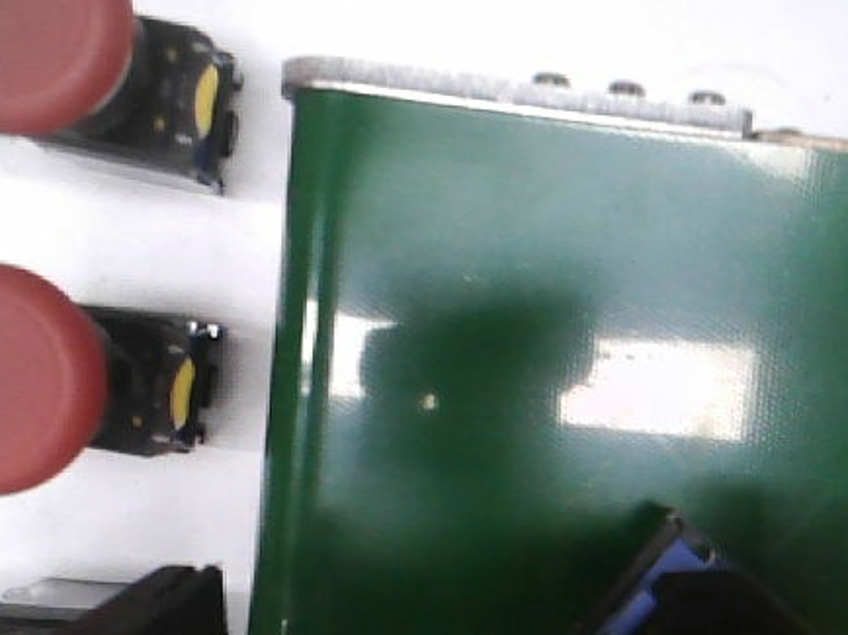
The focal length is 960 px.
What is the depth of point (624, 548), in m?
0.17
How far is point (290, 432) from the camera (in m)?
0.17
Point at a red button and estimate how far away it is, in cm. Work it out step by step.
Position in the image: (20, 383)
Endpoints: (19, 268), (19, 489)
Size in pixels = 489 − 268 = 221 px
Actual size ≈ 3.6 cm
Depth = focal length × actual size ÷ size in pixels = 960 × 3.6 ÷ 221 = 15.6 cm
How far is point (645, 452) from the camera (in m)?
0.17
